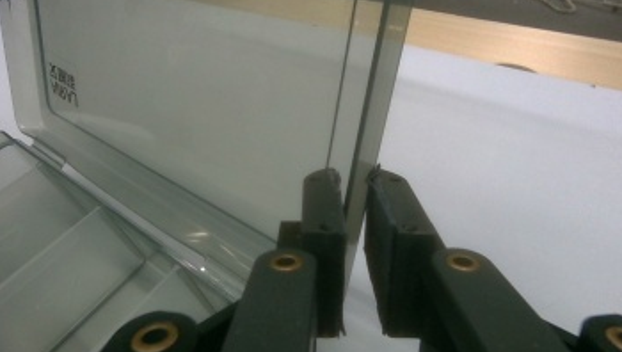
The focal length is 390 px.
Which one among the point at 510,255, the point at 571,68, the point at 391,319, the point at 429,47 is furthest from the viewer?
the point at 429,47

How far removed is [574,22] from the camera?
4.470ft

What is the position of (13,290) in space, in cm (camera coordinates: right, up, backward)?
(-10.3, -4.0, -13.4)

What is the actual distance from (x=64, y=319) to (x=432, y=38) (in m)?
0.309

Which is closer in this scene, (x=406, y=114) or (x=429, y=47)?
(x=406, y=114)

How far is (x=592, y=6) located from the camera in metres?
1.399

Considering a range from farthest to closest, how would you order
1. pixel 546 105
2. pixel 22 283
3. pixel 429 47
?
pixel 429 47, pixel 546 105, pixel 22 283

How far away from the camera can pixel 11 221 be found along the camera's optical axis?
17.1cm

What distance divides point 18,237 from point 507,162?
235mm

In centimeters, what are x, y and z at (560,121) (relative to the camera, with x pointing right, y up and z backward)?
(13.6, 3.0, -20.8)

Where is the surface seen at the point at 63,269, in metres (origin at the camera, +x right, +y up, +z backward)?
(-0.094, -0.035, -0.147)

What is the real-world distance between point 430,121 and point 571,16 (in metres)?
1.560

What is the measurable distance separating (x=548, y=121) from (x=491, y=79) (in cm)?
4.6

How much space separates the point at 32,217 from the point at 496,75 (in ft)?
0.872

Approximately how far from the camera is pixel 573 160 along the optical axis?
7.45 inches

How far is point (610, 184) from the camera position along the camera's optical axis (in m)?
0.177

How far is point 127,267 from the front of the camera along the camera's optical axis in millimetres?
171

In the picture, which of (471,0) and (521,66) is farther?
(471,0)

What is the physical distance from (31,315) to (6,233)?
0.162 feet

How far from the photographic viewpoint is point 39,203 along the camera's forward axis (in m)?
0.177

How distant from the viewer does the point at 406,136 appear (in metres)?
0.216

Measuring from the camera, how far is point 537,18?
1.417m

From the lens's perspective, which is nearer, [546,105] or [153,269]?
[153,269]
